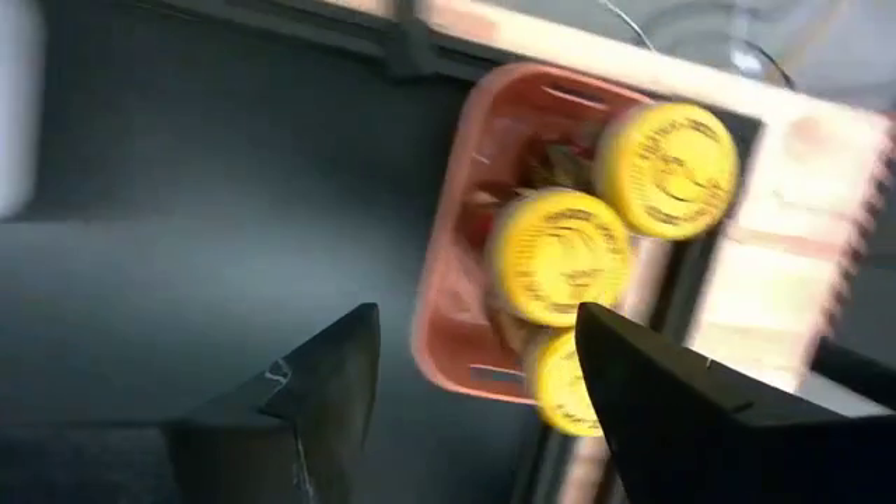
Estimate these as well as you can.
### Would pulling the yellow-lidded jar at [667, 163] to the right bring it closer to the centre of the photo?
No.

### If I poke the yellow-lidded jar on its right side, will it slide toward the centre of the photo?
Yes.

